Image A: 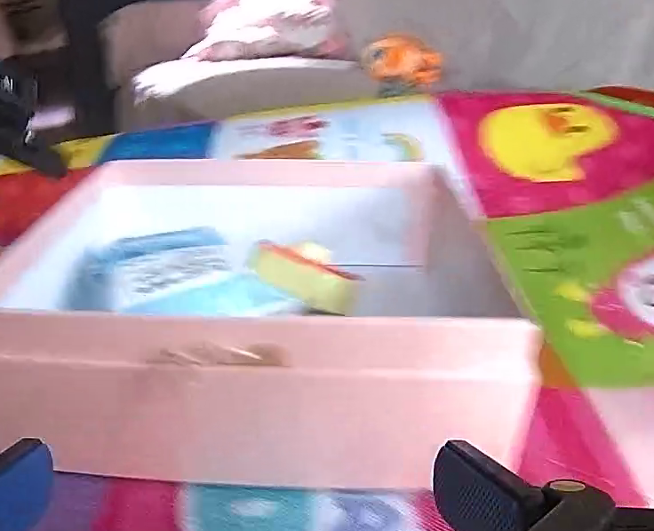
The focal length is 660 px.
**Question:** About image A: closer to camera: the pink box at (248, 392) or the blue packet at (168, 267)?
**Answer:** pink box

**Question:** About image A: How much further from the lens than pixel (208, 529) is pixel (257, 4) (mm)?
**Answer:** 1867

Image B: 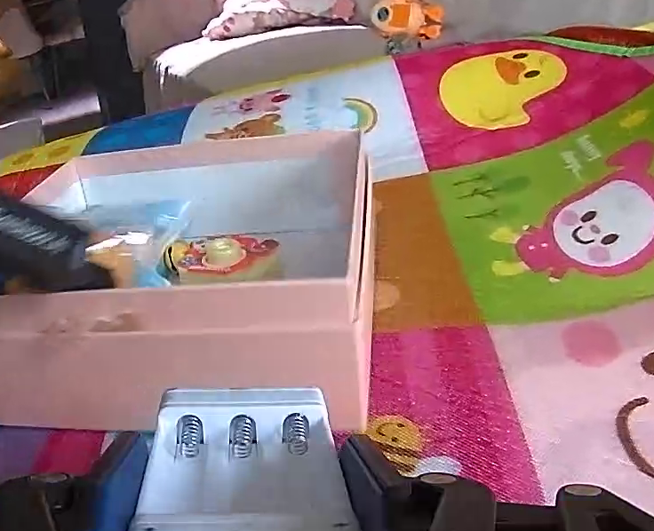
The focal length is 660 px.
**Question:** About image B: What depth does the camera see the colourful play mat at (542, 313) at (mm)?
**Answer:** 320

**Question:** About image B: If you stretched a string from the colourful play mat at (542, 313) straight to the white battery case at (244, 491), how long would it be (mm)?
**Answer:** 239

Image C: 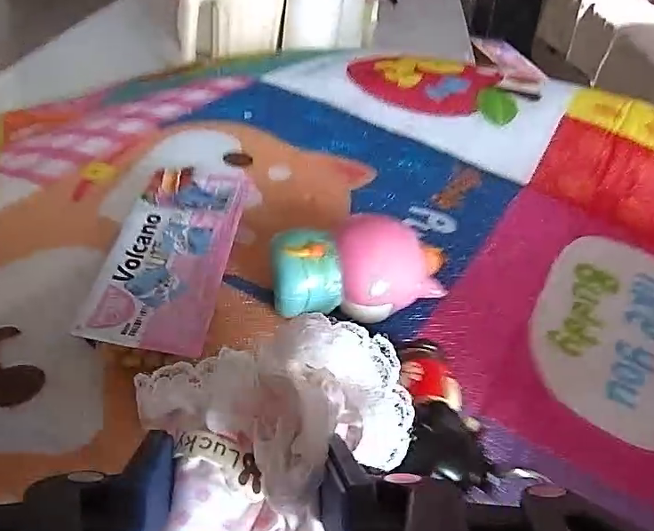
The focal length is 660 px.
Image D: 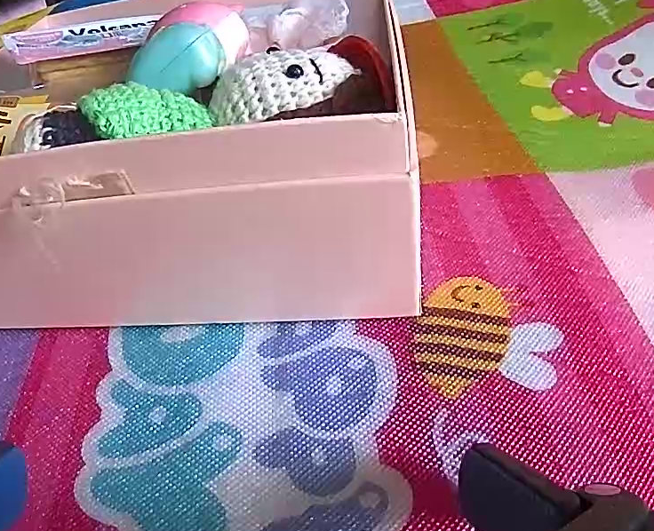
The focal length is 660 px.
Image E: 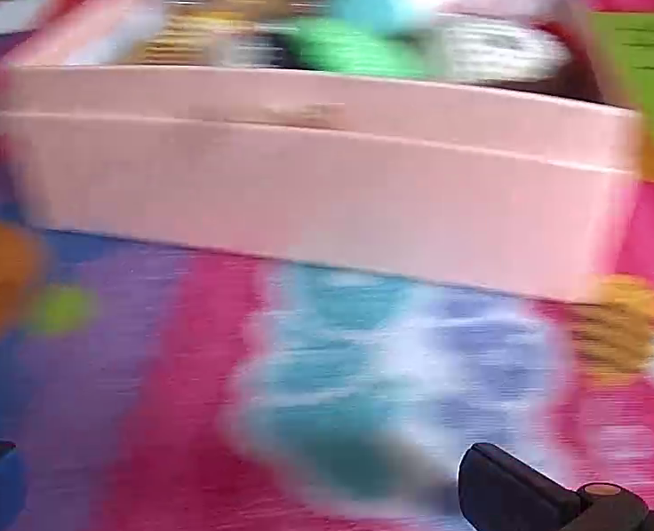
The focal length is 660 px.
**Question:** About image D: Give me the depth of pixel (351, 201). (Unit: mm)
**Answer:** 183

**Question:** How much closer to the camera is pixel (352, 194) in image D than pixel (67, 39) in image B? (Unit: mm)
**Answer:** 3732

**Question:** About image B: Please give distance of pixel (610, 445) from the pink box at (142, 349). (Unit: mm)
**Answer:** 184

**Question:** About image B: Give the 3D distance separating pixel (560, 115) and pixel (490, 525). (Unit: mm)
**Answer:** 464

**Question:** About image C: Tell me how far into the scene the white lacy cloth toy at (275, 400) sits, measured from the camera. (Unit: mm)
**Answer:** 130

